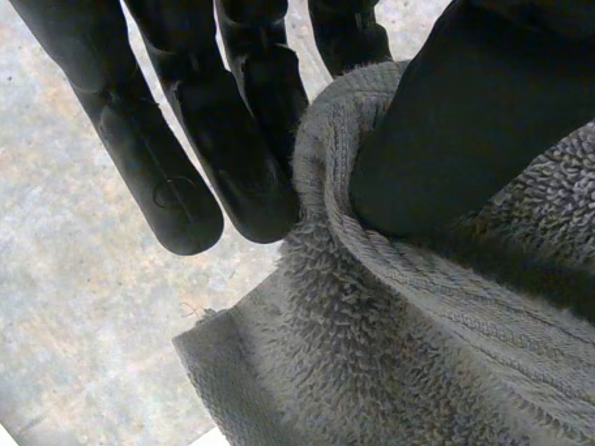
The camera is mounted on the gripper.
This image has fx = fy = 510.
If I'm looking through this camera, how far away is the spot at pixel (x=78, y=371)?
Options: 24.6 in | 43.9 in | 78.6 in
-> 24.6 in
If I'm looking through this camera, how far away is the spot at pixel (x=65, y=307)?
Options: 24.4 in | 39.1 in
-> 24.4 in
If I'm looking through this camera, how far away is the spot at pixel (x=420, y=20)?
Options: 43.2 in | 27.7 in
-> 27.7 in
If I'm looking through this camera, how far away is the spot at pixel (x=9, y=81)?
Options: 6.4 in | 12.4 in | 3.3 in | 23.9 in
-> 23.9 in
If I'm looking through this camera, how far away is the spot at pixel (x=102, y=357)?
Options: 11.6 in | 24.8 in | 112.4 in | 52.7 in
-> 24.8 in
